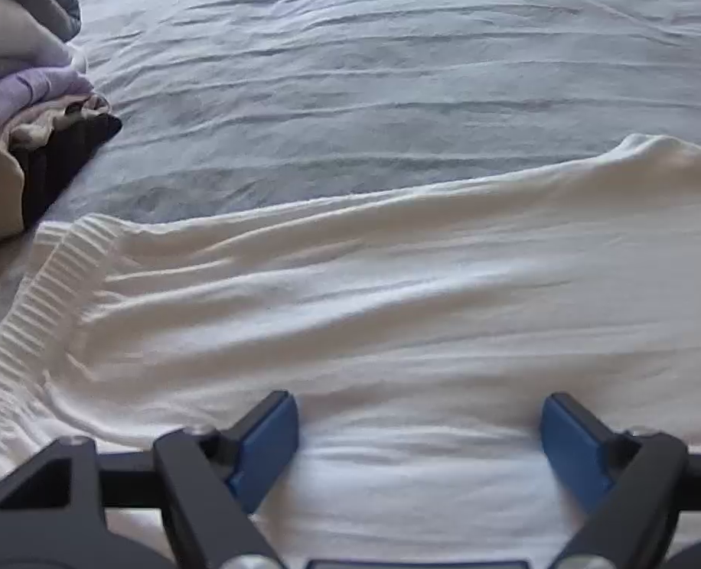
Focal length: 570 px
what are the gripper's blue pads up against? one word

fabric

Is the white garment @ (x=461, y=283) or is the blue-grey bedsheet @ (x=425, y=35) the farther one from the camera?

blue-grey bedsheet

I'd like to know how much farther pixel (x=682, y=163) is than pixel (x=491, y=553) from where the camera is. (Unit: mm) A rough figure will do. Leave out the unit.

86

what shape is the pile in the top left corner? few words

a rounded, uneven stack

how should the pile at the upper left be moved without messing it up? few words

support from underneath, keep it level

